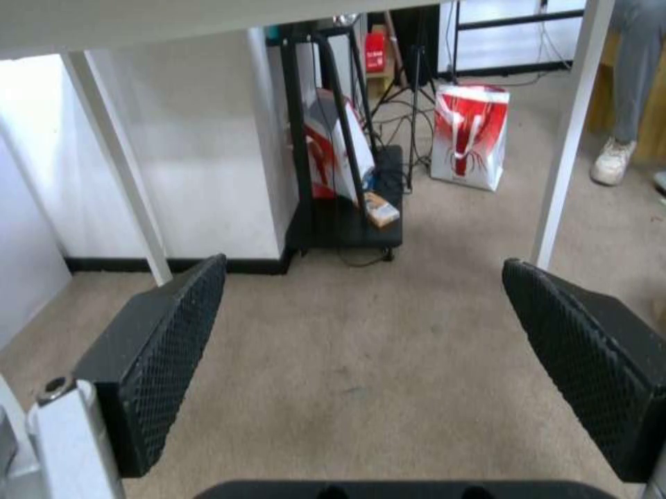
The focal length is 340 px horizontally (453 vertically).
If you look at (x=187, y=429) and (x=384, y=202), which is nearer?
(x=187, y=429)

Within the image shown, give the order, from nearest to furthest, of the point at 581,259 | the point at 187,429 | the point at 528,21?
the point at 187,429, the point at 581,259, the point at 528,21

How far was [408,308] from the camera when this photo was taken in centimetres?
102.3

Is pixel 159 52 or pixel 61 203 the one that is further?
pixel 61 203

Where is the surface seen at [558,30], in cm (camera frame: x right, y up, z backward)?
(164.8, 124.5, -245.8)

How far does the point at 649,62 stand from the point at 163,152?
1.735 meters

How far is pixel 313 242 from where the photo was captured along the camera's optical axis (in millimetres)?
1192

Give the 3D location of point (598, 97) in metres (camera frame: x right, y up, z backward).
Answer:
(1.341, 0.604, -1.697)

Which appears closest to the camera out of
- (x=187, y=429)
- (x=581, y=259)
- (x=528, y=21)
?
(x=187, y=429)

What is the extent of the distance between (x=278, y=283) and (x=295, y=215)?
23.7 centimetres

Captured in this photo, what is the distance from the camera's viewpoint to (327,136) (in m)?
1.119

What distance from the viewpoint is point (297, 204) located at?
1.355 meters

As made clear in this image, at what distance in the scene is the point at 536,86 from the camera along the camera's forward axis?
238.4 cm

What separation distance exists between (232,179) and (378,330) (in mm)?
572

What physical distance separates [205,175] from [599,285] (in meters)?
1.226

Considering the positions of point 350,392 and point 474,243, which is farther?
point 474,243

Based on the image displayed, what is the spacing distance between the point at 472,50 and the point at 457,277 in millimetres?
2081

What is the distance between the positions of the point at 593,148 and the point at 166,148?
1889mm

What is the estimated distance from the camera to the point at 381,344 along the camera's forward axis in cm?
93.7

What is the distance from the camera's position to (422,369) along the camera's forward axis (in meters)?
0.865

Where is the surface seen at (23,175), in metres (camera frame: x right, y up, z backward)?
(-1.093, 0.209, -1.165)

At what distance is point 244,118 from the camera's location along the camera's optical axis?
0.971 meters

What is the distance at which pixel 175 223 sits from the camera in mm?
1172
